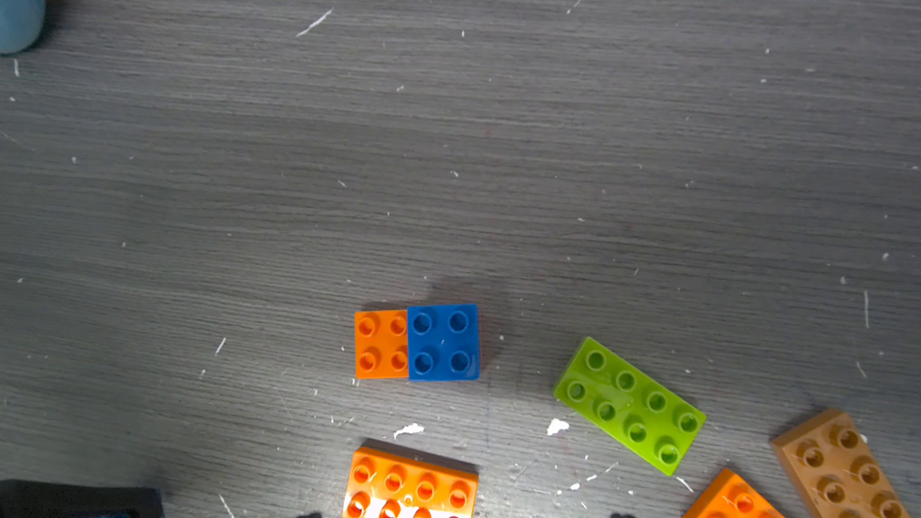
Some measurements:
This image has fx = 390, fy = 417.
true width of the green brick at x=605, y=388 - 3 cm
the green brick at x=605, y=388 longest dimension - 6 cm
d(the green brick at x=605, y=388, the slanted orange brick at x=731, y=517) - 8 cm
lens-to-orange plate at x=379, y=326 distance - 19 cm
